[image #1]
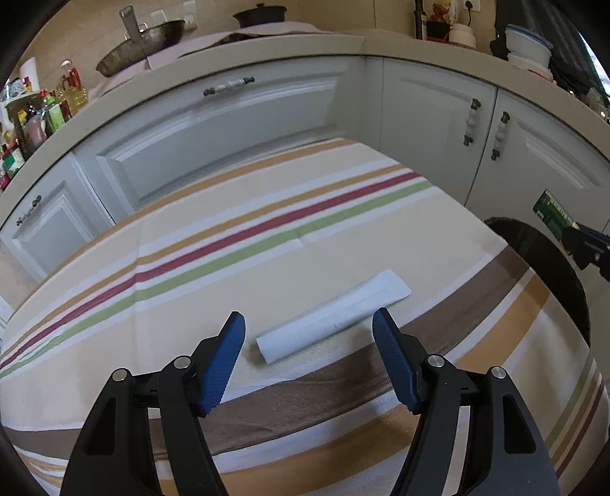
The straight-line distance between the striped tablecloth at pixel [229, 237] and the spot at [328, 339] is 11.5 centimeters.
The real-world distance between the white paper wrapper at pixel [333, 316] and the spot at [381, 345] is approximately 3.1 centimeters.
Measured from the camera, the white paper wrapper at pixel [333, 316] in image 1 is 12.2 centimeters away.
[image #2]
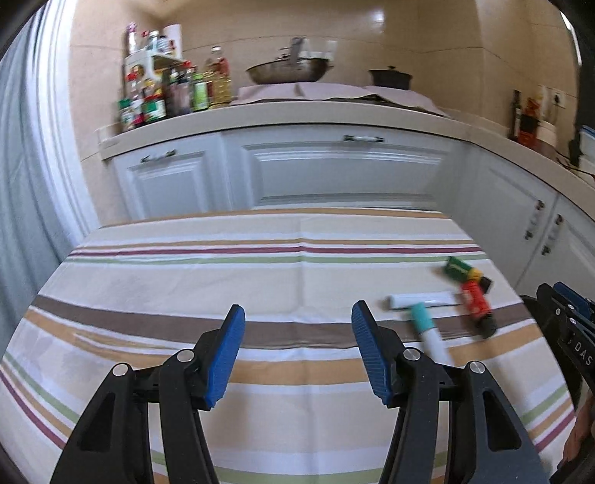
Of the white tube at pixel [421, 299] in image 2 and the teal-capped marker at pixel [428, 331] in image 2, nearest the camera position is the teal-capped marker.
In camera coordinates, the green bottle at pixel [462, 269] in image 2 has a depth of 23.8 centimeters.
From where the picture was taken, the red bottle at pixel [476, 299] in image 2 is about 19.5 centimeters away.
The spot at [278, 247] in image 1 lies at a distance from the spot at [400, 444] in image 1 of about 14.9 centimeters.
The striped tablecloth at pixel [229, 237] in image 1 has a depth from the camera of 18.4 centimeters.
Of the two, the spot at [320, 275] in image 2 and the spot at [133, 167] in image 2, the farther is the spot at [133, 167] in image 2.
